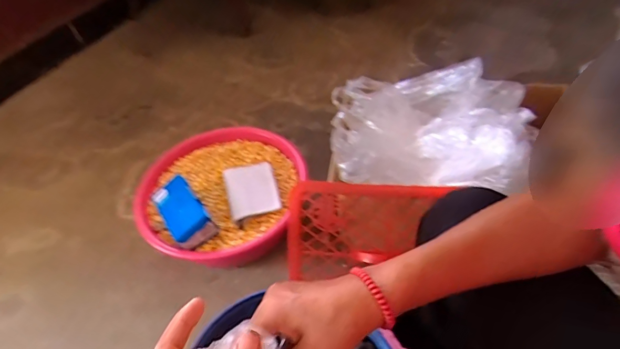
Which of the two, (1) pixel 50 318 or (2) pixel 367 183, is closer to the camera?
(2) pixel 367 183

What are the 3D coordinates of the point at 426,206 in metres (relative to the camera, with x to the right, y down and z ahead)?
(0.202, 0.056, 0.704)

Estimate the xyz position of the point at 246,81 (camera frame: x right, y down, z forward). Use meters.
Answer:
(-0.225, -0.327, 1.435)

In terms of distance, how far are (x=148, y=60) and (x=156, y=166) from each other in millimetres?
783

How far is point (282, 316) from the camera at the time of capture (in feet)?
0.955

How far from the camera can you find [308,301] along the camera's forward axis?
11.52 inches

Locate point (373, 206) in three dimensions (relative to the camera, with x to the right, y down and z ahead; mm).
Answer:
(113, 58, 728)

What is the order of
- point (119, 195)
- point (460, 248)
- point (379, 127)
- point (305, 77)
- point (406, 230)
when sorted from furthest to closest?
point (305, 77)
point (119, 195)
point (379, 127)
point (406, 230)
point (460, 248)

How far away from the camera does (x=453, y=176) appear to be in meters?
0.717

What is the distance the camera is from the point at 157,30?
1.629 meters

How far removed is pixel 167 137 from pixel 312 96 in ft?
1.496

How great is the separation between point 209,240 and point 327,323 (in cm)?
54.6

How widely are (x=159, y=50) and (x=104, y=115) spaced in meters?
0.408

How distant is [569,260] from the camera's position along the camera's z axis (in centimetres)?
32.4

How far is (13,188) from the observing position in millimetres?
1100

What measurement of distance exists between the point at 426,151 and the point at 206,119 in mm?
731

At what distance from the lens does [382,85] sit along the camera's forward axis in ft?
2.835

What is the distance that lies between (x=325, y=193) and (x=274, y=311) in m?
0.457

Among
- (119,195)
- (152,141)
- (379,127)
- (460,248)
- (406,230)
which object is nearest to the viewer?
(460,248)

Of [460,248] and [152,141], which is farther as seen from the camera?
[152,141]

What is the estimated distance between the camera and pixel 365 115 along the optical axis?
2.759 feet

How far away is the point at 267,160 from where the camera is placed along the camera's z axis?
939 mm

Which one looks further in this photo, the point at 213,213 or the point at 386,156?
the point at 213,213
